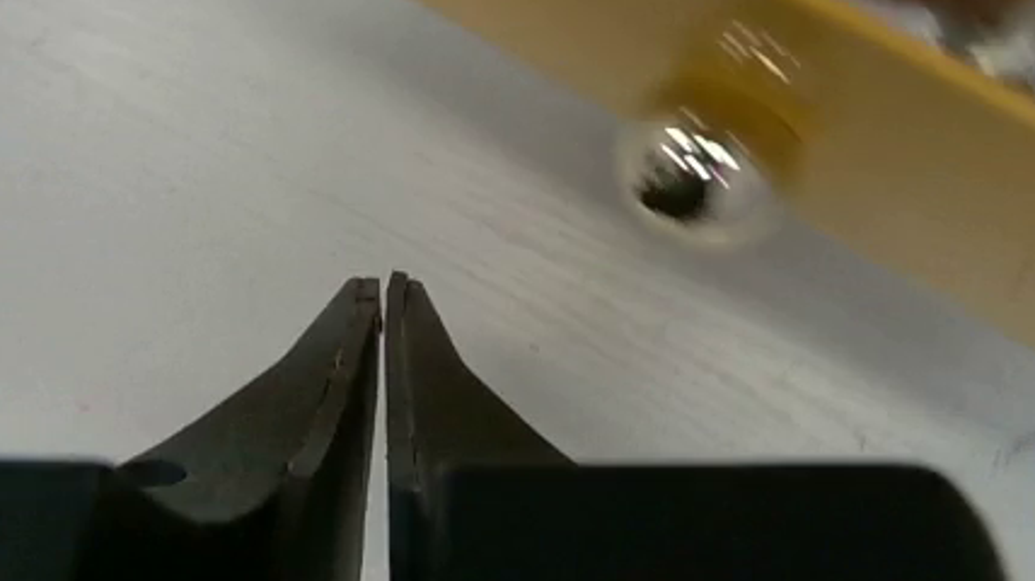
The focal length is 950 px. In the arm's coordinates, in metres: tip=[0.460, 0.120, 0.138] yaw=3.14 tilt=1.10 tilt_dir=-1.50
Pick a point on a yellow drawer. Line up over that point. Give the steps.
Yellow drawer: pixel (980, 192)
Going straight down, the gripper lands at: (463, 342)
Gap right in the picture ≈ 0.076 m
Gap up in the picture ≈ 0.009 m
Picture right, in the arm's axes = (cos(yaw), sin(yaw)) = (cos(3.14), sin(3.14)) = (-1.000, 0.002)
Picture up, in the arm's axes = (-sin(yaw), cos(yaw)) = (-0.002, -1.000)
Move = gap right × picture right + gap up × picture up = 0.076 × (-1.000, 0.002) + 0.009 × (-0.002, -1.000) = (-0.076, -0.009) m
Target = tip + move = (0.460, 0.120) + (-0.076, -0.009) = (0.384, 0.111) m
Length of the move = √((-0.076)² + (-0.009)²) = 0.077 m
Lined up to begin with (within 0.02 m)? 0.077 ≥ 0.02, so no
